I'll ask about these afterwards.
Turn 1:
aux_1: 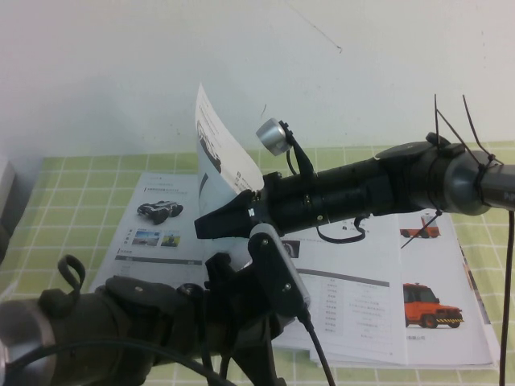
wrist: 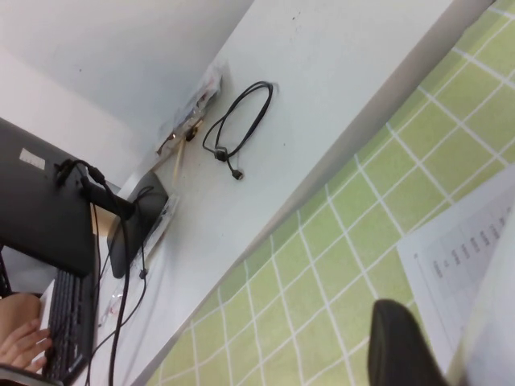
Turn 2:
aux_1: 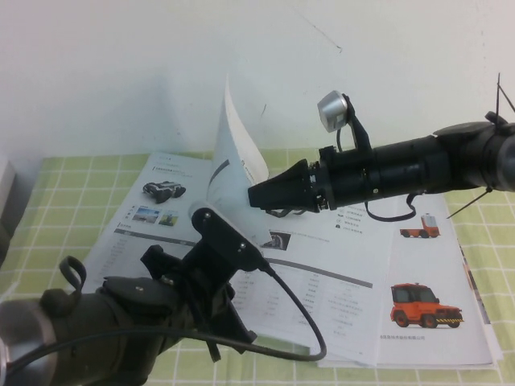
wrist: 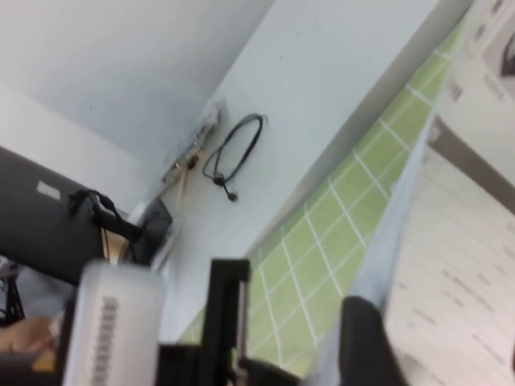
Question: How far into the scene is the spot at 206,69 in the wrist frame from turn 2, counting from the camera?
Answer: Depth: 124.3 cm.

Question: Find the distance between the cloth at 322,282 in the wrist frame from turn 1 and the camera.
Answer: I'd say 40.7 cm.

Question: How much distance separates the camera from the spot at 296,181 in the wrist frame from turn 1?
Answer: Roughly 53.0 cm from the viewpoint.

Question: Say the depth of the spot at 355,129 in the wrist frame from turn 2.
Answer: Around 57.8 cm.

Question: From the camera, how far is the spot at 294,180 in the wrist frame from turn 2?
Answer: 60.3 cm, roughly.

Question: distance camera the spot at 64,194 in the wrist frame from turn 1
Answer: It's 77.6 cm away.

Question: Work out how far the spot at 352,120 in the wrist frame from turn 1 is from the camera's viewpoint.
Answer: Estimated at 50.4 cm.

